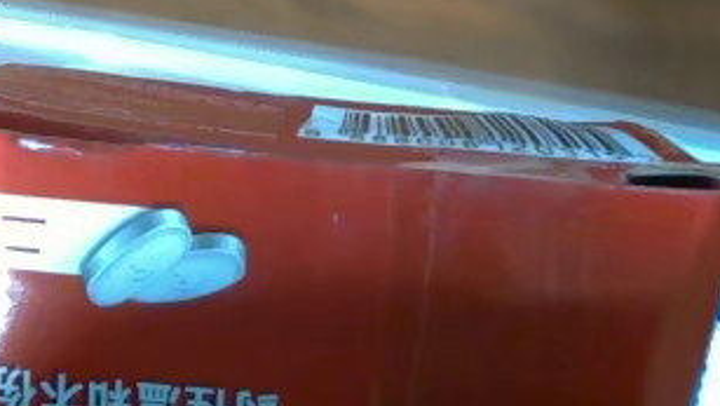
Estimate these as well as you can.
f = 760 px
the point at (697,19) further from lens than the point at (575,369)
Answer:
Yes.
Distance of the point at (481,64) from the lens? Answer in a sentence.
Answer:
From the viewpoint of this photo, the point at (481,64) is 0.264 m away.
What's the camera's distance to the point at (327,315)? Answer in a sentence.
Answer:
The camera is separated from the point at (327,315) by 0.060 m.
how far is it the point at (493,43) to the point at (186,95)
Answer in a sentence.
Answer:
The Euclidean distance from the point at (493,43) to the point at (186,95) measures 0.206 m.
Please compare the point at (94,41) and the point at (493,43) and say which is nearer to the camera. Answer in a sentence.
Answer:
Looking at the point at (94,41) and the point at (493,43), what sits nearer the lens is the point at (493,43).
